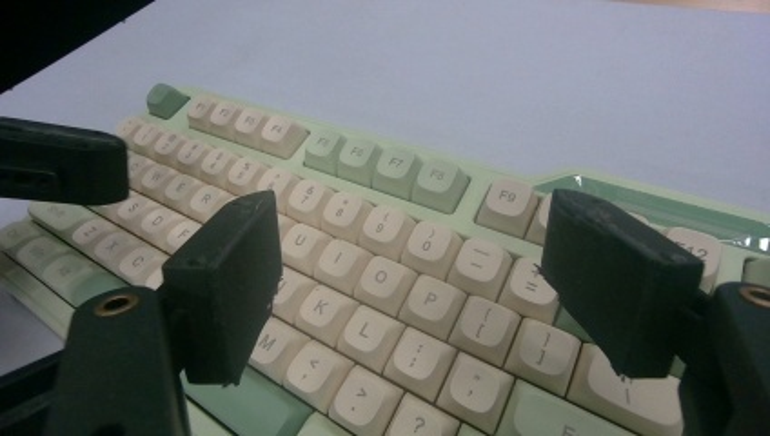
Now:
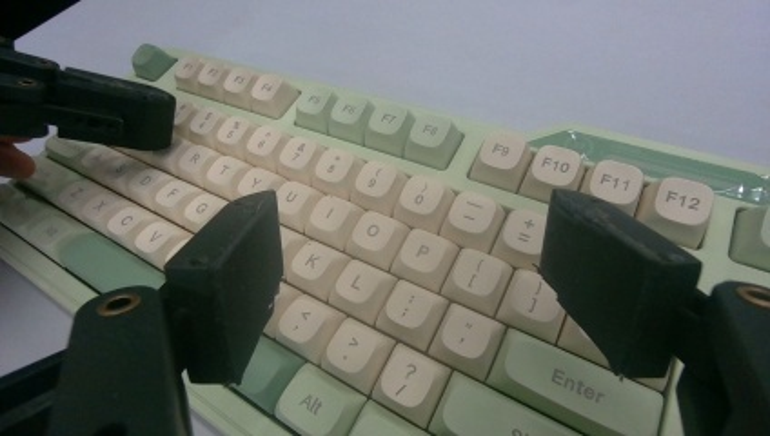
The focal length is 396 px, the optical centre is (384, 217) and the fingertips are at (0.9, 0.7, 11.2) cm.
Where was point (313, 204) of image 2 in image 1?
[322, 247]
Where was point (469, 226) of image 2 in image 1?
[476, 274]
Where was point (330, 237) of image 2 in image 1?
[338, 282]
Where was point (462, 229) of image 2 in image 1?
[469, 277]
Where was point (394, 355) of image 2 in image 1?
[403, 406]
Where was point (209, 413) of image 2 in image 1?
out of view
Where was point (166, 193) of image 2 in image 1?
[177, 234]
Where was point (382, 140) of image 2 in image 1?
[389, 184]
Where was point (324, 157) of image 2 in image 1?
[332, 200]
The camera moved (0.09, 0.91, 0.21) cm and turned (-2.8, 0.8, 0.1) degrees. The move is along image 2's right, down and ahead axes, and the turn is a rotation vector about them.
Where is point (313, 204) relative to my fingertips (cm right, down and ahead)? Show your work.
In image 1: (322, 247)
Lens distortion: small
Without the rotation = (322, 247) rotated by (2.8, -0.8, -0.1) degrees = (317, 228)
Disparity in y = 228 − 204 = 24 px
Pixels from centre = 228 − 217 = 11 px
Depth = (focal length × move down − pixels from centre × move ahead) / disparity = (396 × 0.91 − 11 × 0.21) / 24 = (360.36 − 2.31) / 24 = 358.05 / 24 = 14.9 cm
Right of the camera = (x − centre x) × depth / focal length = (313 − 384) × 14.9 / 396 = -2.7 cm
Down from the camera = (y − centre y) × depth / focal length = (204 − 217) × 14.9 / 396 = -0.5 cm
Offset = (right, down, depth) − fingertips = (-2.7, -0.5, 14.9) − (0.9, 0.7, 11.2) = (-3.6, -1.2, 3.7) cm
Between the fingers? no
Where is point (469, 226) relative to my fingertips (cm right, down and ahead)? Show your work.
In image 1: (476, 274)
Lens distortion: small
Without the rotation = (476, 274) rotated by (2.8, -0.8, -0.1) degrees = (470, 254)
Disparity in y = 254 − 226 = 28 px
Pixels from centre = 254 − 217 = 37 px
Depth = (focal length × move down − pixels from centre × move ahead) / disparity = (396 × 0.91 − 37 × 0.21) / 28 = (360.36 − 7.77) / 28 = 352.59 / 28 = 12.6 cm
Right of the camera = (x − centre x) × depth / focal length = (469 − 384) × 12.6 / 396 = 2.7 cm
Down from the camera = (y − centre y) × depth / focal length = (226 − 217) × 12.6 / 396 = 0.3 cm
Offset = (right, down, depth) − fingertips = (2.7, 0.3, 12.6) − (0.9, 0.7, 11.2) = (1.8, -0.4, 1.4) cm
Between the fingers? maybe
